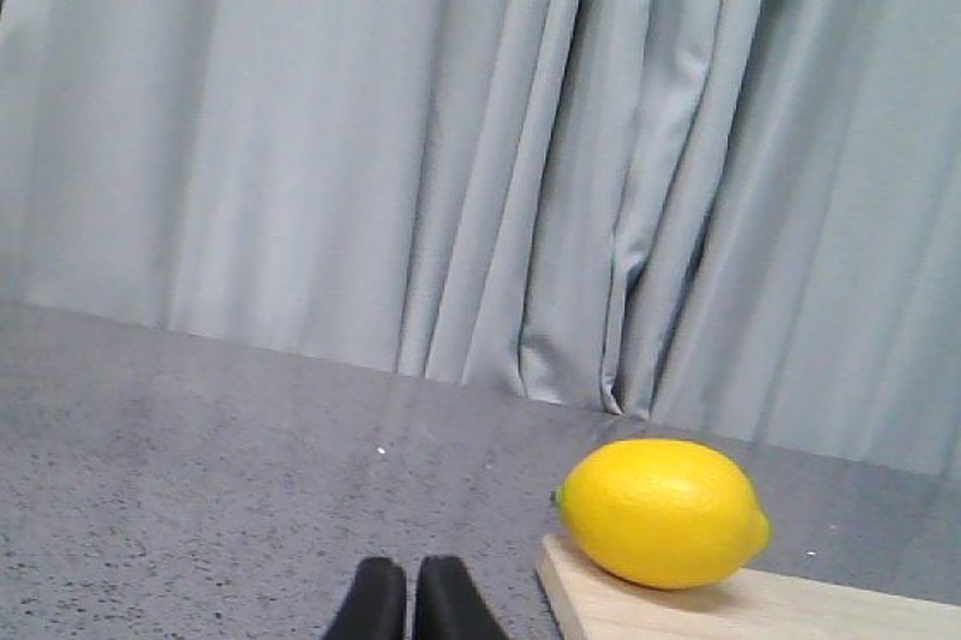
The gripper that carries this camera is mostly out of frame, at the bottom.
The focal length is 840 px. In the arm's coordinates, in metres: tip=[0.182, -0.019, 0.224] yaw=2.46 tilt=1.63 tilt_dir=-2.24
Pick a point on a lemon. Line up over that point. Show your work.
Lemon: at (664, 513)
Where the gripper would land: below the picture
Error right in the picture ~ 0.129 m
Error up in the picture ~ 0.222 m
Picture right, in the arm's axes = (cos(yaw), sin(yaw)) = (cos(2.46), sin(2.46)) = (-0.777, 0.630)
Picture up, in the arm's axes = (-sin(yaw), cos(yaw)) = (-0.630, -0.777)
Move = error right * picture right + error up * picture up = 0.129 * (-0.777, 0.630) + 0.222 * (-0.630, -0.777) = (-0.240, -0.091) m
Goal = tip + move = (0.182, -0.019) + (-0.240, -0.091) = (-0.058, -0.110) m
Distance to move = sqrt((-0.240)**2 + (-0.091)**2) = 0.257 m
Lined up already (within 0.02 m)? 0.257 >= 0.02, so no
